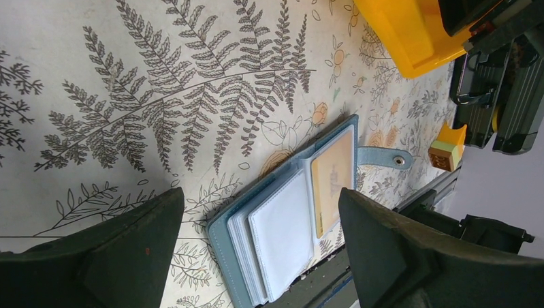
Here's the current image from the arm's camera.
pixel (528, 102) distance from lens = 0.439 m
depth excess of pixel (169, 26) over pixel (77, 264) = 0.060 m
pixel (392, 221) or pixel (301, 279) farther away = pixel (301, 279)
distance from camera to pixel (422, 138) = 0.425 m
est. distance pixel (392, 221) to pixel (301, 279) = 0.208 m
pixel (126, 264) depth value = 0.088 m
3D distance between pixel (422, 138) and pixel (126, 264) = 0.430 m
